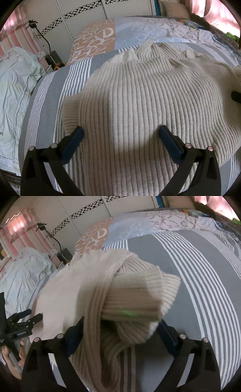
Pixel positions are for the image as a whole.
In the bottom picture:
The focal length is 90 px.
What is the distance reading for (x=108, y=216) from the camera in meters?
1.545

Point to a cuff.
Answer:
[144, 294]

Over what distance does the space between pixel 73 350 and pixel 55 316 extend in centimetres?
14.0

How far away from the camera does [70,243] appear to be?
2.067 m

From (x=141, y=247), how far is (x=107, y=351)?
0.239 meters

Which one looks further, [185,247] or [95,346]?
[185,247]

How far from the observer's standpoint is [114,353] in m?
0.091

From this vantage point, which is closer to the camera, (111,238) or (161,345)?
(161,345)

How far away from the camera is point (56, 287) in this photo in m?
0.225

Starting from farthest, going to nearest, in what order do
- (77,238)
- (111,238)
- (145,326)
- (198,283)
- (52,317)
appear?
(77,238)
(111,238)
(52,317)
(198,283)
(145,326)

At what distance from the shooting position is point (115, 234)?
30.48 inches

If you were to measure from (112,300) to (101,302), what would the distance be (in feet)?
0.038

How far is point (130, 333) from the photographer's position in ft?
0.280

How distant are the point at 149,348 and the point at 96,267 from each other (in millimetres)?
196

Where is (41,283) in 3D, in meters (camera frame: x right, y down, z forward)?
(-0.499, -0.055, 0.425)

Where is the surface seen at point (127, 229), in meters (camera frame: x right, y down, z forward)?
(0.065, -0.573, 0.705)

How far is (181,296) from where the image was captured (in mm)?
116

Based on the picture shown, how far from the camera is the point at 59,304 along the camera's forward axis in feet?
0.582
